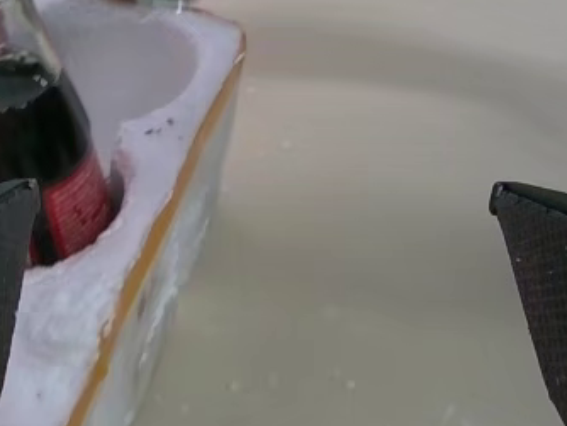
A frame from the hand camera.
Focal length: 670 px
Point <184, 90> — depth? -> Point <184, 90> has a depth from the camera of 25.5 centimetres.
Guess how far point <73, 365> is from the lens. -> From where the picture was taken, point <73, 365> is about 16.8 centimetres away.
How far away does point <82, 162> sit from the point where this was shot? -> Point <82, 162> lies at roughly 19.9 centimetres from the camera.
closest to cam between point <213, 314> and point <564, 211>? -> Comparing point <213, 314> with point <564, 211>, the nearer to the camera is point <564, 211>.
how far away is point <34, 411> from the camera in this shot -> In this image, the depth of point <34, 411> is roughly 15.9 centimetres.
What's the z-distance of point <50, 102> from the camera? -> The photo places point <50, 102> at a depth of 18.2 centimetres.
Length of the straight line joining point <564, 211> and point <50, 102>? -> Measured in 3D, the distance from point <564, 211> to point <50, 102> is 13.9 centimetres.
